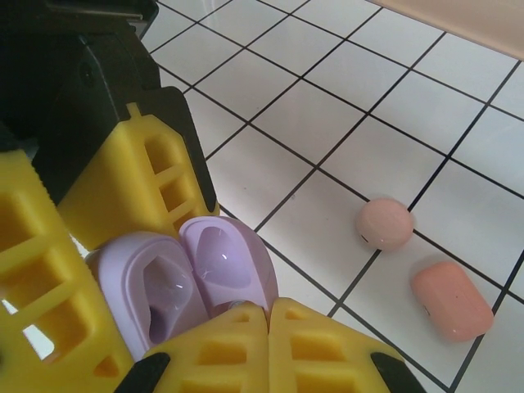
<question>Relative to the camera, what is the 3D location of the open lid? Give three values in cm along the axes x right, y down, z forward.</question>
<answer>(-1.0, 1.5, 8.6)</answer>
